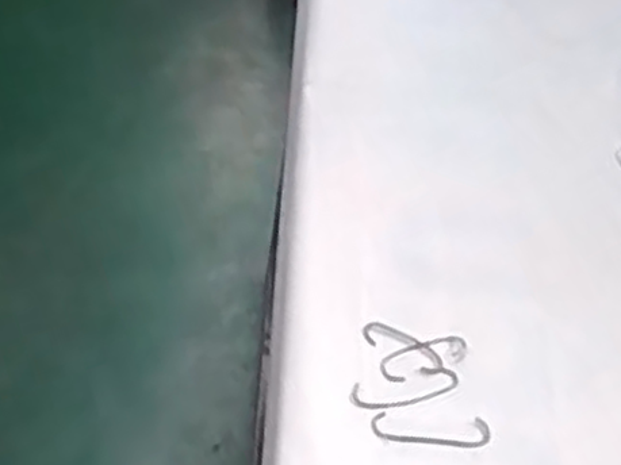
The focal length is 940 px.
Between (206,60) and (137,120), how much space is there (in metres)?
0.239

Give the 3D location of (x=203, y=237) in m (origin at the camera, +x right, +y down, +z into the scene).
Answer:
(-0.168, 0.007, 1.459)

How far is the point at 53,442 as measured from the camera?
1.261m

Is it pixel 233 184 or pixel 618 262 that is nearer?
pixel 618 262

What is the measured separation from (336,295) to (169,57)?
1.307 metres

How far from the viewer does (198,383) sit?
4.305 ft

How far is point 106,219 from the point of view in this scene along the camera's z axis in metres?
1.459

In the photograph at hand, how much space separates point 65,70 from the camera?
1544mm

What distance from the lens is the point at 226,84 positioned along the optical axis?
5.607 feet

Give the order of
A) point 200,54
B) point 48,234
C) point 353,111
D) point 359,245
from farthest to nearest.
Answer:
1. point 200,54
2. point 48,234
3. point 353,111
4. point 359,245

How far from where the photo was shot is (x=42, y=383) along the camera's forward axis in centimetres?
131.2

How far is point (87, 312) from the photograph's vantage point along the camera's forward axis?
137.5 centimetres

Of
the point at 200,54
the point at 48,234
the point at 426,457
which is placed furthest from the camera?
the point at 200,54

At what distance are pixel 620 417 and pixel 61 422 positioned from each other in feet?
3.169

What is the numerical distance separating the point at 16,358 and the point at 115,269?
20.0 centimetres

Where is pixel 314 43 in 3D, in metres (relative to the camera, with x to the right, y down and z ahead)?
(0.002, -0.119, 0.588)

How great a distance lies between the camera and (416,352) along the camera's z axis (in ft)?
1.530

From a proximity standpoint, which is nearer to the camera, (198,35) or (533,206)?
(533,206)

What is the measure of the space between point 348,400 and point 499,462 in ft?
0.238

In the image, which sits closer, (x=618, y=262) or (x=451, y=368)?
(x=451, y=368)

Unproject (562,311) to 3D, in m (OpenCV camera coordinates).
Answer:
(0.126, 0.039, 0.491)

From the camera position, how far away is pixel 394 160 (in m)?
0.538

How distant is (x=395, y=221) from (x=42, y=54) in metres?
1.175
